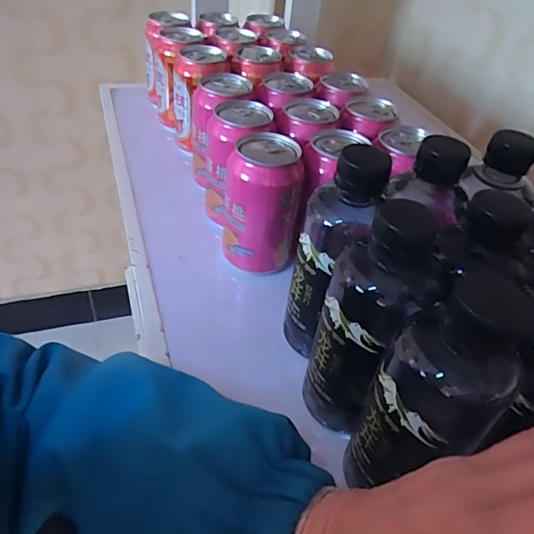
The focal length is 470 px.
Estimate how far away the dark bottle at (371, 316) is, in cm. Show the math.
Edge pixels: (424, 205), (310, 413)
True size ≈ 14.6 cm
Size in pixels = √((424 - 310)² + (413 - 205)²) = 237 px
Distance from the camera = focal length × true size / size in pixels = 470 × 14.6 / 237 = 29.0 cm
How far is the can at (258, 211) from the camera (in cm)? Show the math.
Edge pixels: (268, 131), (255, 273)
True size ≈ 12.4 cm
Size in pixels = √((268 - 255)² + (273 - 131)²) = 143 px
Distance from the camera = focal length × true size / size in pixels = 470 × 12.4 / 143 = 40.8 cm
